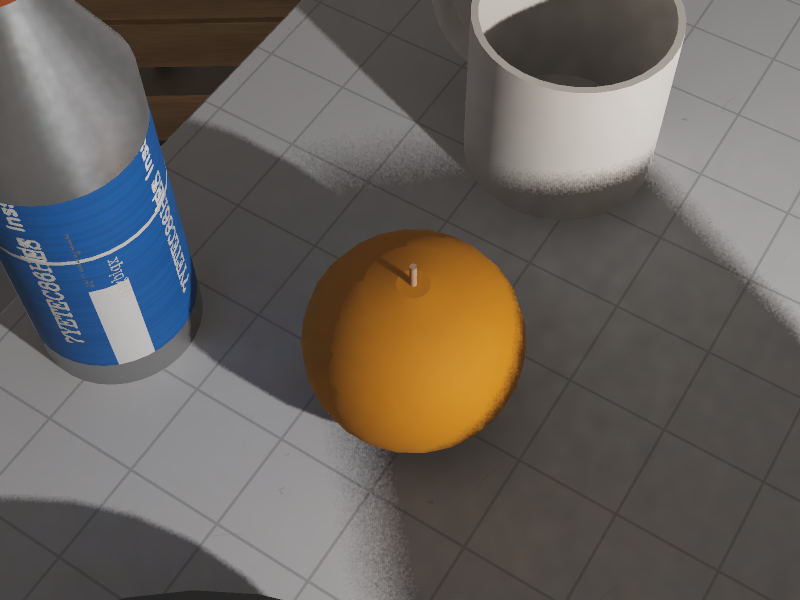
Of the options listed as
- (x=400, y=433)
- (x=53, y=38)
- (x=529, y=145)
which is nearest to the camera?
(x=53, y=38)

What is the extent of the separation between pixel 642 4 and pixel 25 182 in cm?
26.5

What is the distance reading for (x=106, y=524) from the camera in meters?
0.431

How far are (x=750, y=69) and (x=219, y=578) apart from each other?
333 mm

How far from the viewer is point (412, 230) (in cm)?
42.4

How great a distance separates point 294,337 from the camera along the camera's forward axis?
1.553 ft

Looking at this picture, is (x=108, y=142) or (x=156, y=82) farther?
(x=156, y=82)

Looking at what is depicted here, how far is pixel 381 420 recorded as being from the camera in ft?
1.312

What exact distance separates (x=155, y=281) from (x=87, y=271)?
31 millimetres

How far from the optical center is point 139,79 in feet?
1.221

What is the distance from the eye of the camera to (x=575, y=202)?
0.493 metres

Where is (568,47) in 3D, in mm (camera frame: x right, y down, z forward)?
(75, -113, 529)

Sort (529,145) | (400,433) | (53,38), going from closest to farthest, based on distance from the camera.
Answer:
(53,38)
(400,433)
(529,145)

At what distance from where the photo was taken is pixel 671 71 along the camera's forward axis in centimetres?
45.6

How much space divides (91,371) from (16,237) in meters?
0.087

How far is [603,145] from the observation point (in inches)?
18.28

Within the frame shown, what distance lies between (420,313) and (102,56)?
0.129 meters

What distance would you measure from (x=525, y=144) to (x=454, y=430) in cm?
12.9

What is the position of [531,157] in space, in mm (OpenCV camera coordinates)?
(53, -57, 474)

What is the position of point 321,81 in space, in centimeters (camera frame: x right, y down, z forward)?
(-3.6, -10.1, 54.8)

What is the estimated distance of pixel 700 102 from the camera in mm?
539

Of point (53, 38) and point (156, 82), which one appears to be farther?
point (156, 82)
